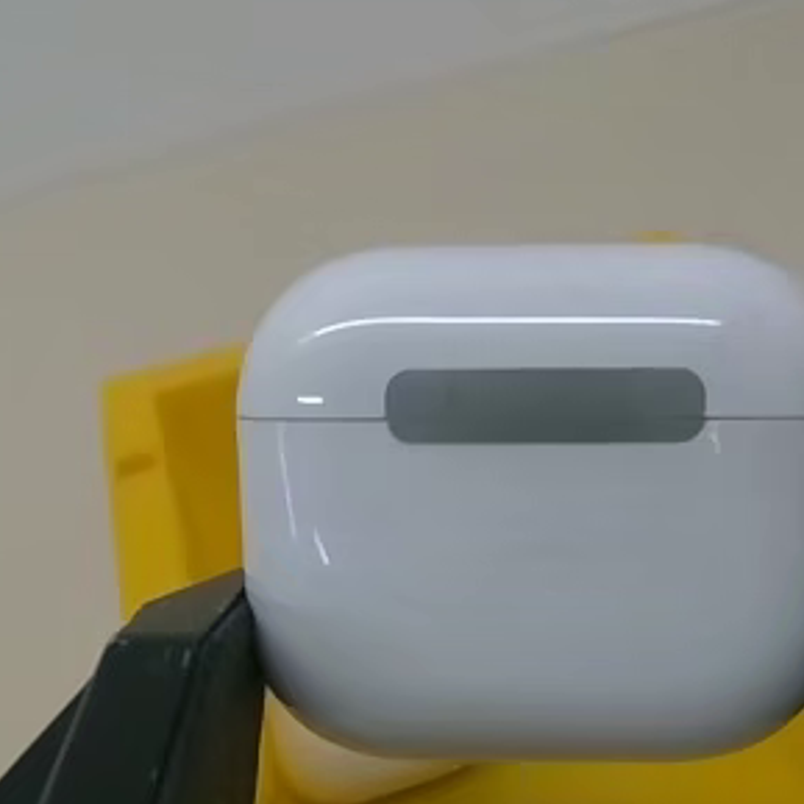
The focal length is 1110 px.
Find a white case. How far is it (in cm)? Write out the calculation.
Position in the image: (546, 474)
Endpoints: (545, 248), (545, 755)
Size in the image = 755 - 248 = 507 px
True size ~ 4.1 cm
Depth = focal length * true size / size in the image = 1110 * 4.1 / 507 = 9.0 cm
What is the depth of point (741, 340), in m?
0.084
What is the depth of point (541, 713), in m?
0.089
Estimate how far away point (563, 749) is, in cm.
9.0
